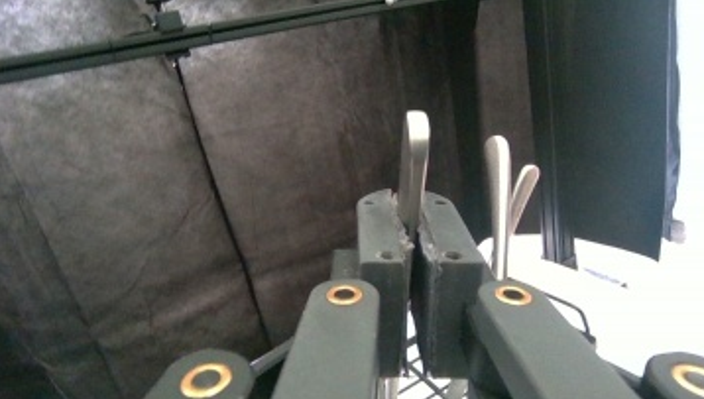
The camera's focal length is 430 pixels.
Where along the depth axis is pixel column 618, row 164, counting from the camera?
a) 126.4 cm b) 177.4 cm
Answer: a)
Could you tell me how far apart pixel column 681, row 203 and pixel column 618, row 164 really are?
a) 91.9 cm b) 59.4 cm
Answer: b)
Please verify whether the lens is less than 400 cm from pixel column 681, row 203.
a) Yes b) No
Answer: a)
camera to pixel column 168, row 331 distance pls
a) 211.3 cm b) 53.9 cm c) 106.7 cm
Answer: c)
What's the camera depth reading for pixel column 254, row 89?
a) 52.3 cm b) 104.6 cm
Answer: b)
